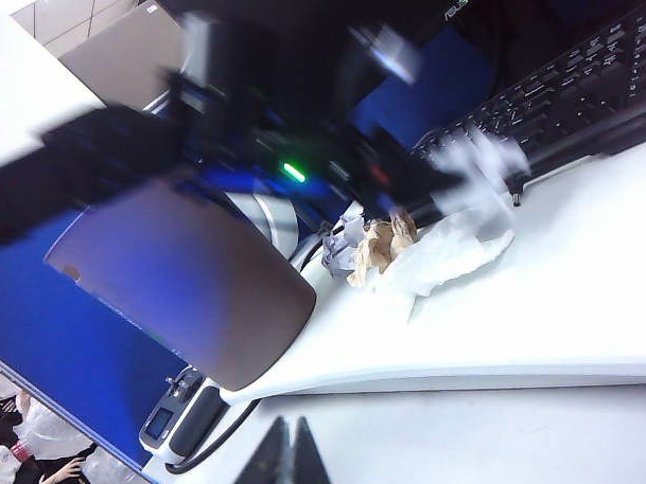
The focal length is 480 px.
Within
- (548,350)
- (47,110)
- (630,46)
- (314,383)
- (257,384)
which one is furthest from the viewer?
(47,110)

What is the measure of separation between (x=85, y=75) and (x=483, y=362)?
7.168 feet

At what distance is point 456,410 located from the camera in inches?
13.96

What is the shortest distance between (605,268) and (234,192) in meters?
0.237

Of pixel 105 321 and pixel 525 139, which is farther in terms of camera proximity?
pixel 105 321

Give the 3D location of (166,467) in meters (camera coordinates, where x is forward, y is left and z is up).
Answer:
(0.716, 0.228, -0.328)

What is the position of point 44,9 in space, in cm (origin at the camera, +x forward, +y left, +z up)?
(346.7, 198.8, 166.4)

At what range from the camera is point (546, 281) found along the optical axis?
0.299m

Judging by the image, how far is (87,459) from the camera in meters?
1.671

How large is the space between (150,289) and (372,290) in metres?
0.230

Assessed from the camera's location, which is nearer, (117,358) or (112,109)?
(112,109)

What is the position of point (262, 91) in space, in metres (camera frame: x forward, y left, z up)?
(0.322, 0.040, 0.100)

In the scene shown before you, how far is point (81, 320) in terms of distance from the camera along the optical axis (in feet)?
2.723

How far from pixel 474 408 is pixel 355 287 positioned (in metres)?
0.220

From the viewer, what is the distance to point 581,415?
0.902ft

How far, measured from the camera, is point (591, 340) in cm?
24.0

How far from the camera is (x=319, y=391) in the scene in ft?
1.640

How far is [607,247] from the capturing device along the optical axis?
0.913ft

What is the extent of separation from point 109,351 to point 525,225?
0.731 meters

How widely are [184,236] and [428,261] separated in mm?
252

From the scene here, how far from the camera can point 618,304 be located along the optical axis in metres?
0.243

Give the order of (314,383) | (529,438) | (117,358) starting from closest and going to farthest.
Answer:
(529,438) → (314,383) → (117,358)

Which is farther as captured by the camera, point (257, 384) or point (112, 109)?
point (257, 384)
